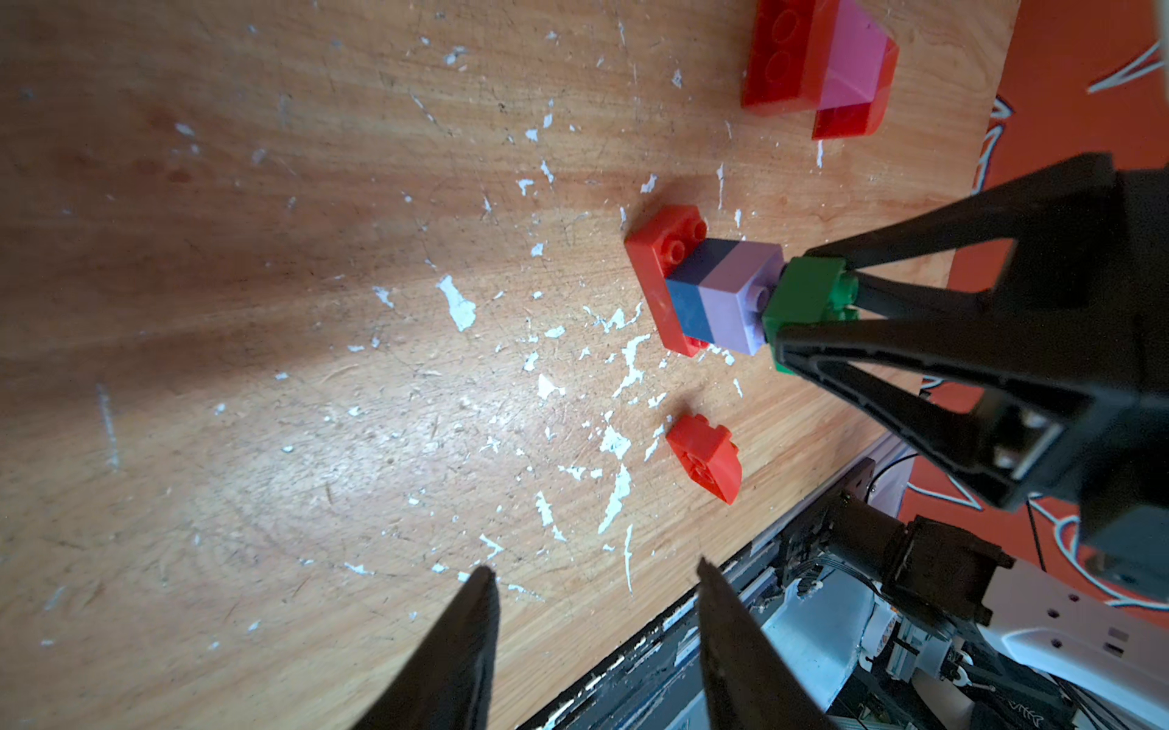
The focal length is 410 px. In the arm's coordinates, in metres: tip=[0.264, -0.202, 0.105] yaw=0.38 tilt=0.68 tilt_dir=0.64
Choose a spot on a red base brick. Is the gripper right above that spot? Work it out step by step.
Red base brick: at (659, 272)
Spot straight below the gripper: (453, 435)
Gap right in the picture ≈ 0.092 m
Gap up in the picture ≈ 0.055 m
Picture right, in the arm's axes = (cos(yaw), sin(yaw)) = (cos(0.38), sin(0.38)) = (0.929, 0.371)
Picture up, in the arm's axes = (-sin(yaw), cos(yaw)) = (-0.371, 0.929)
Move = gap right × picture right + gap up × picture up = 0.092 × (0.929, 0.371) + 0.055 × (-0.371, 0.929) = (0.065, 0.085) m
Goal = tip + move = (0.264, -0.202) + (0.065, 0.085) = (0.329, -0.117) m
Length of the move = √(0.065² + 0.085²) = 0.107 m
Lined up (within 0.02 m)? 0.107 ≥ 0.02, so no
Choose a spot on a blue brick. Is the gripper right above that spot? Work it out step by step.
Blue brick: at (689, 296)
Spot straight below the gripper: (453, 435)
Gap right in the picture ≈ 0.097 m
Gap up in the picture ≈ 0.045 m
Picture right, in the arm's axes = (cos(yaw), sin(yaw)) = (cos(0.38), sin(0.38)) = (0.929, 0.371)
Picture up, in the arm's axes = (-sin(yaw), cos(yaw)) = (-0.371, 0.929)
Move = gap right × picture right + gap up × picture up = 0.097 × (0.929, 0.371) + 0.045 × (-0.371, 0.929) = (0.073, 0.078) m
Goal = tip + move = (0.264, -0.202) + (0.073, 0.078) = (0.337, -0.124) m
Length of the move = √(0.073² + 0.078²) = 0.107 m
Lined up (within 0.02 m)? 0.107 ≥ 0.02, so no
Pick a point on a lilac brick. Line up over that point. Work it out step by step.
Lilac brick: at (740, 296)
Spot straight below the gripper: (453, 435)
Gap right in the picture ≈ 0.096 m
Gap up in the picture ≈ 0.049 m
Picture right, in the arm's axes = (cos(yaw), sin(yaw)) = (cos(0.38), sin(0.38)) = (0.929, 0.371)
Picture up, in the arm's axes = (-sin(yaw), cos(yaw)) = (-0.371, 0.929)
Move = gap right × picture right + gap up × picture up = 0.096 × (0.929, 0.371) + 0.049 × (-0.371, 0.929) = (0.071, 0.081) m
Goal = tip + move = (0.264, -0.202) + (0.071, 0.081) = (0.335, -0.121) m
Length of the move = √(0.071² + 0.081²) = 0.108 m
Lined up already (within 0.02 m)? 0.108 ≥ 0.02, so no
